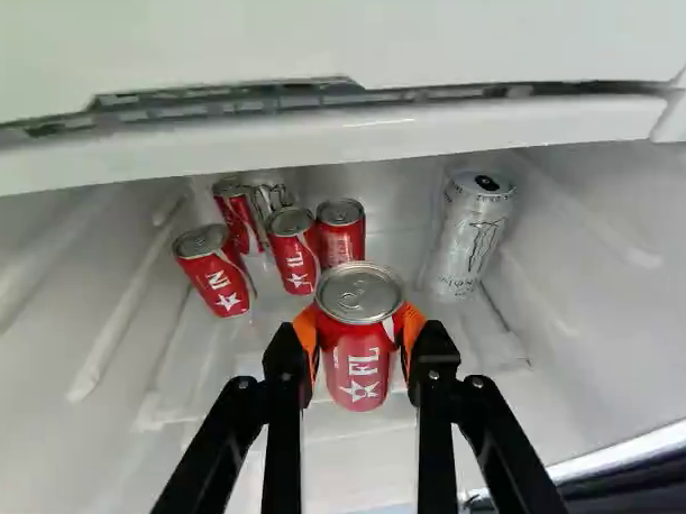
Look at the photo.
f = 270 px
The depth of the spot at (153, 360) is 11 inches.
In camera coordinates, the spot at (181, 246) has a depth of 11 inches.
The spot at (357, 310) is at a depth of 6 inches.
